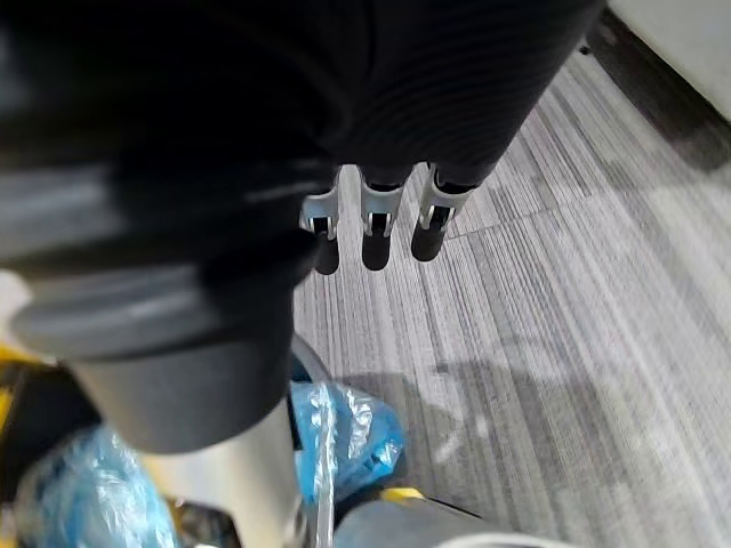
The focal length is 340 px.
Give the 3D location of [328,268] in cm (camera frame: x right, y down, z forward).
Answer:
(-1.2, -0.9, 15.9)

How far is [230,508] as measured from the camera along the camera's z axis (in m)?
0.07

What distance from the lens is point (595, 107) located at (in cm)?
67.3

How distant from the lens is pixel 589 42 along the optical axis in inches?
29.30

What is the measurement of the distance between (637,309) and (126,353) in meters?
0.64

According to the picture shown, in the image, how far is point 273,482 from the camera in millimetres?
69

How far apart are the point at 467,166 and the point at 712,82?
26.55 inches

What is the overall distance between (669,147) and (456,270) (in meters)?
0.42

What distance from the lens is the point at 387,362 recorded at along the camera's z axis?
589mm

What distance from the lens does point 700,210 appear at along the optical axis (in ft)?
1.75

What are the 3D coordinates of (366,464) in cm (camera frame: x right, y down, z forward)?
(0.7, 11.2, 21.8)

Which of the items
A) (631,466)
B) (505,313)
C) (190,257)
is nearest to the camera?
(190,257)

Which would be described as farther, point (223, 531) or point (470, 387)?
point (470, 387)

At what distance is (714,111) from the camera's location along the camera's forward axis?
0.59m

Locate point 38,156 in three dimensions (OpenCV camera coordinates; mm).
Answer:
(-36, -15, 39)

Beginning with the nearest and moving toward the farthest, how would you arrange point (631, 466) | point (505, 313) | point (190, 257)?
point (190, 257) → point (631, 466) → point (505, 313)

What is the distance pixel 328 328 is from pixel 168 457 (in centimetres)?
59.9

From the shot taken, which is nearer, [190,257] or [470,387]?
[190,257]

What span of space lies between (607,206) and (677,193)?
0.339 feet

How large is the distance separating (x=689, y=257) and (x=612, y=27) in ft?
1.90

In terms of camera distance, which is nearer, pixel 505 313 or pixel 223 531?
pixel 223 531

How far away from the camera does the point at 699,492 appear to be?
1.299 ft

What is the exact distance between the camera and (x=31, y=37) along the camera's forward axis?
0.109ft
